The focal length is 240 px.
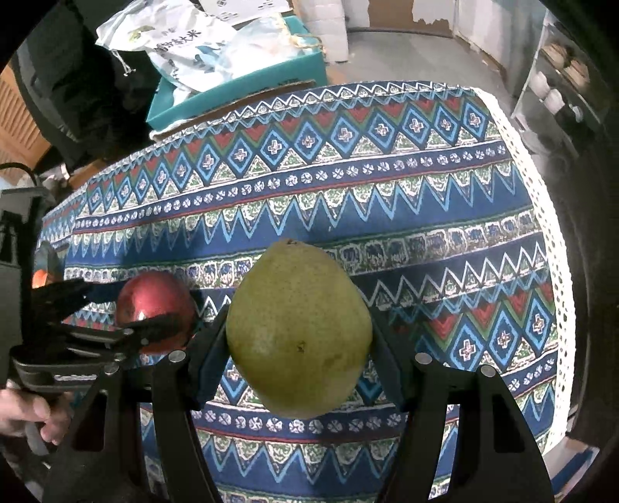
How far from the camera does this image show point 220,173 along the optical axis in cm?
23.1

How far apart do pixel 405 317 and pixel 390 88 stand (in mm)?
229

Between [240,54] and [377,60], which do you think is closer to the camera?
[240,54]

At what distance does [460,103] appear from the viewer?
0.175m

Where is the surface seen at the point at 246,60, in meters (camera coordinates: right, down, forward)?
(-0.098, -0.354, 0.334)

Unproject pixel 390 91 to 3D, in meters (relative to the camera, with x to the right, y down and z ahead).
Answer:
(0.097, -0.169, 0.200)

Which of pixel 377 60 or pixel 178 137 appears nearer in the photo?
pixel 178 137

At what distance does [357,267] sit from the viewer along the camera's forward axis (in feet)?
0.587

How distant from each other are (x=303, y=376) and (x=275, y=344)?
0.64 inches

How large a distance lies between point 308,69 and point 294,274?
15.64 inches

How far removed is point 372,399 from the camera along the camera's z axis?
14.1cm

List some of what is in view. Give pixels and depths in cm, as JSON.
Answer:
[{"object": "large yellow-green pear", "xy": [299, 329], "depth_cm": 7.7}]

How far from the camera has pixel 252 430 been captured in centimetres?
14.3

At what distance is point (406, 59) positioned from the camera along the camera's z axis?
2.554 feet

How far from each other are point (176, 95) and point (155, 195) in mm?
344

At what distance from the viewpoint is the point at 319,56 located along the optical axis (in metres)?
0.302

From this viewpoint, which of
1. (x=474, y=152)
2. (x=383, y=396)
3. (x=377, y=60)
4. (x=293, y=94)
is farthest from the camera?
(x=377, y=60)

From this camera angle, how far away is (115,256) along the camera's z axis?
23.3cm
